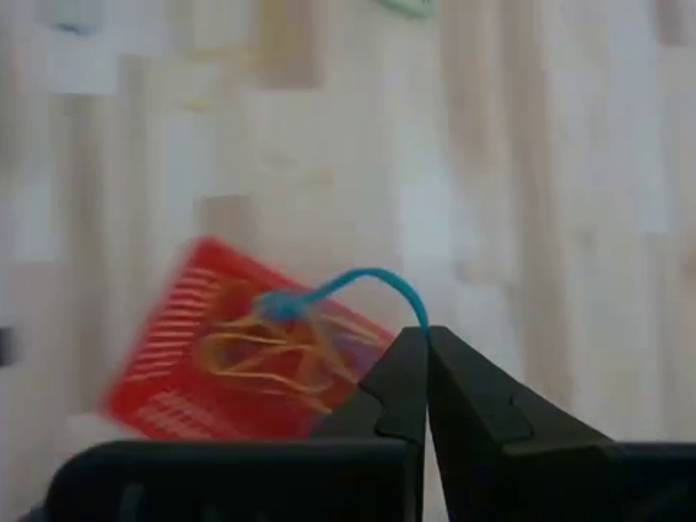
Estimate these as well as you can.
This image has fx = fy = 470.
Calculate the distance from the spot at pixel (234, 118) to the red bin at (241, 355).
Just about 16.3 cm.
what is distance of the red bin at (241, 355) to the camera
I'd say 31.4 cm.
Estimate depth: the spot at pixel (181, 131).
Estimated at 33.1 cm.
Now find how far the spot at pixel (283, 358) is from the spot at pixel (112, 166).
About 17.3 cm.
distance camera the spot at pixel (125, 276)
Around 32.3 cm.
Find the real distance, not the image one, between the spot at pixel (350, 141) and the spot at pixel (181, 131).
approx 11.5 cm
